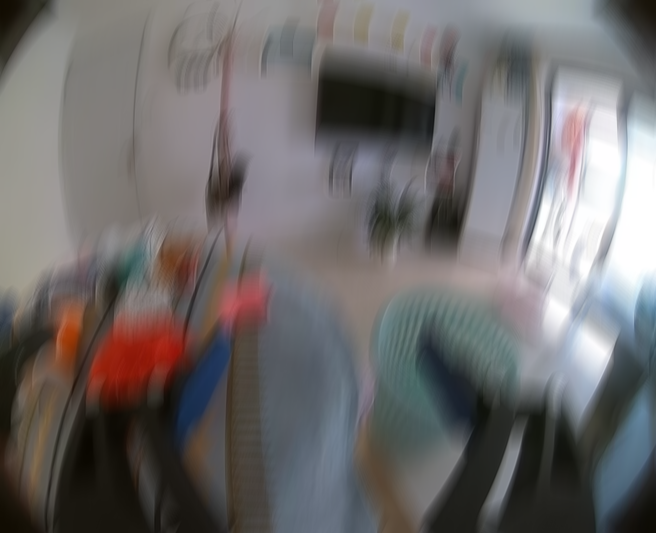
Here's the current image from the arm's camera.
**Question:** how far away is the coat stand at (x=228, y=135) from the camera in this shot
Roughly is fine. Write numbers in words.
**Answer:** one hundred thirty centimetres

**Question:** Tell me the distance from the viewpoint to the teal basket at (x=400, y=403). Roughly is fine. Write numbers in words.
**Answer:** twenty-nine centimetres

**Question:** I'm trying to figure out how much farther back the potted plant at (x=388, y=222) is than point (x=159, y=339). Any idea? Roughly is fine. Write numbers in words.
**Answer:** one hundred sixty-seven centimetres

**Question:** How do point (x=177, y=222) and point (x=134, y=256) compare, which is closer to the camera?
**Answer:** point (x=134, y=256)

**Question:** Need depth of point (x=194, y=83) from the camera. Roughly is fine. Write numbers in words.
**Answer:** one hundred nineteen centimetres

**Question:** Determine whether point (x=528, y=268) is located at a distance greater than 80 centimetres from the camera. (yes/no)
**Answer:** yes

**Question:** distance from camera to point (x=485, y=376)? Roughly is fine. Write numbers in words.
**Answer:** thirty-seven centimetres

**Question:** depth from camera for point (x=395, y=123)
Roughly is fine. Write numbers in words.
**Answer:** one hundred seventy-two centimetres

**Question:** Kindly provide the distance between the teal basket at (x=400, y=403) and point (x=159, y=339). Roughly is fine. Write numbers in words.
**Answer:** twenty-nine centimetres

